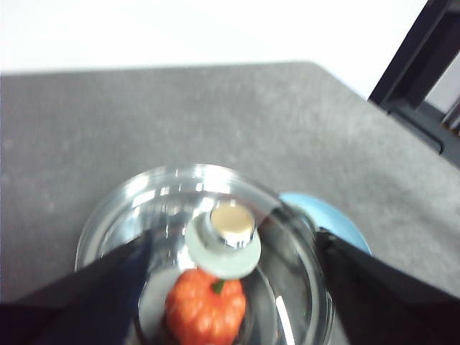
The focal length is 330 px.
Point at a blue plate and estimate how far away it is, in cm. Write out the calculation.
Location: (326, 215)
Endpoints: (285, 193), (364, 238)
Apparent size = sqrt((364 - 285)**2 + (238 - 193)**2) = 91 px
Physical size ~ 15.6 cm
Depth = focal length * physical size / apparent size = 330 * 15.6 / 91 = 56.6 cm
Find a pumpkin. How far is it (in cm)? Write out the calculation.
Location: (205, 305)
Endpoints: (165, 306), (245, 306)
Apparent size = 245 - 165 = 80 px
Physical size ~ 7.7 cm
Depth = focal length * physical size / apparent size = 330 * 7.7 / 80 = 31.8 cm
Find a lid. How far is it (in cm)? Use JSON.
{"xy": [235, 217], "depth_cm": 27.9}
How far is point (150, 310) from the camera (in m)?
0.366
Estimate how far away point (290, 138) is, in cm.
76.9
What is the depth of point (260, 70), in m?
1.002
